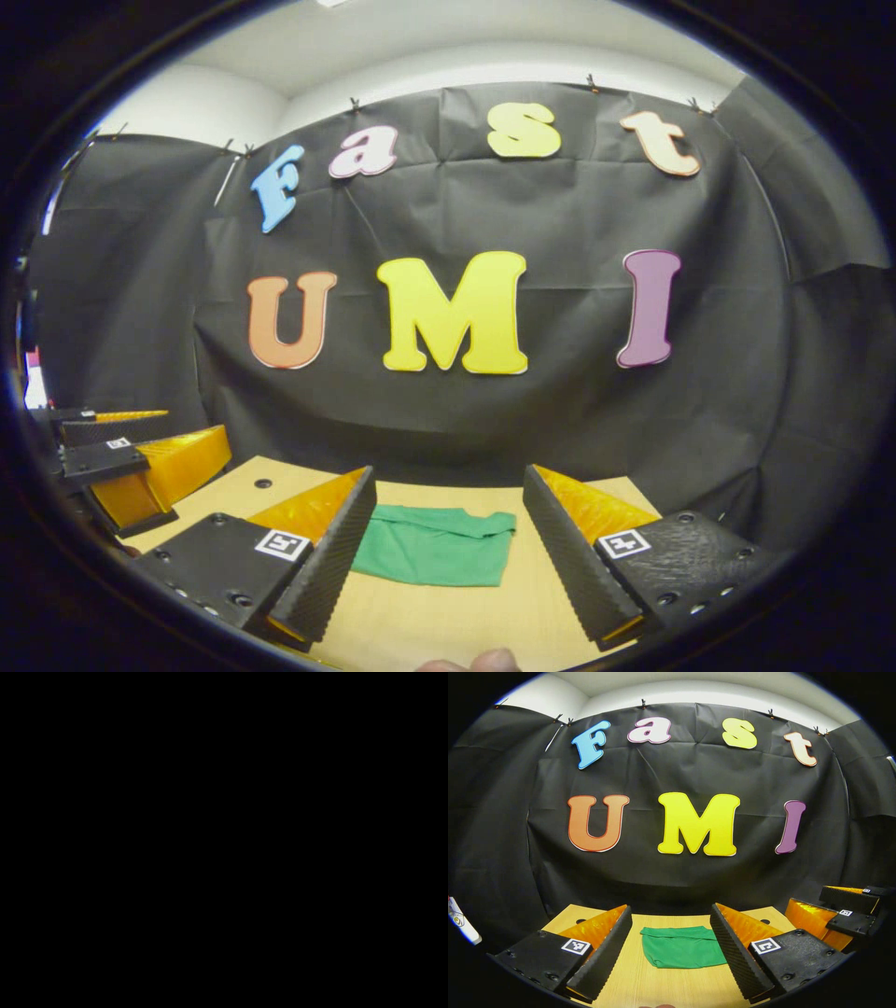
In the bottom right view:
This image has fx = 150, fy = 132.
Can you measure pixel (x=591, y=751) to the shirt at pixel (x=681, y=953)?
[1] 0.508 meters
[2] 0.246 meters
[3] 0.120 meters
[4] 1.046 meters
[4]

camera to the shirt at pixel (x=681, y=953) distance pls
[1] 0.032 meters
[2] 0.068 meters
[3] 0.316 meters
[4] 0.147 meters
[3]

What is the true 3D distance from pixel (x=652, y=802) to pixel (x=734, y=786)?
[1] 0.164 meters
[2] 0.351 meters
[2]

